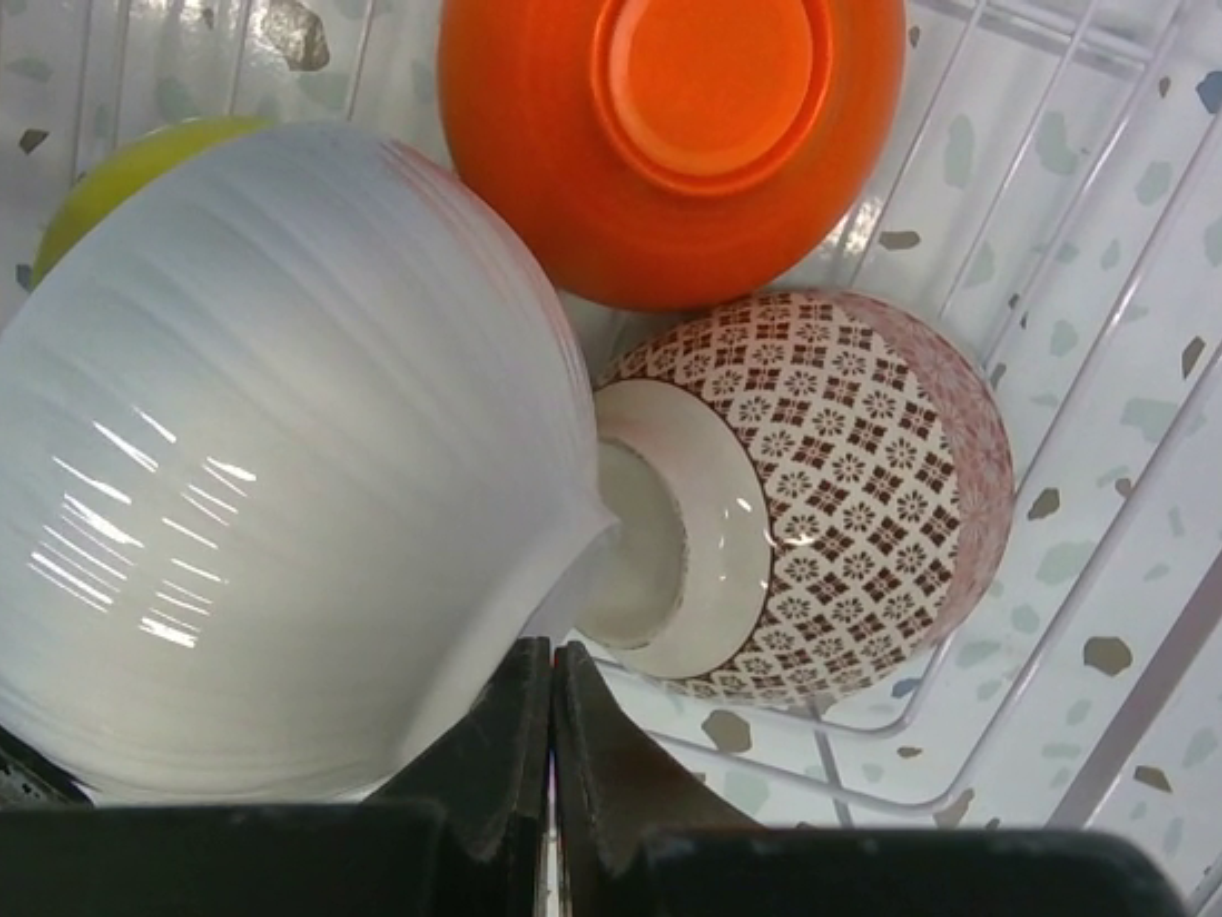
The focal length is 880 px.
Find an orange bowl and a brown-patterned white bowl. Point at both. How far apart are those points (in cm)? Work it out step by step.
Orange bowl: pixel (671, 150), depth ≈ 17.5 cm
Brown-patterned white bowl: pixel (811, 488), depth ≈ 19.0 cm
Difference in the image plane ≈ 7.4 cm
Depth difference = 19.0 - 17.5 = 1.5 cm
Straight-line distance = √(difference in the image plane² + depth difference²) = √(7.4² + 1.5²) = 7.6 cm
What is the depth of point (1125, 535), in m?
0.292
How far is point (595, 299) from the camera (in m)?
0.229
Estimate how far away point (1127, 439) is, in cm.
28.1
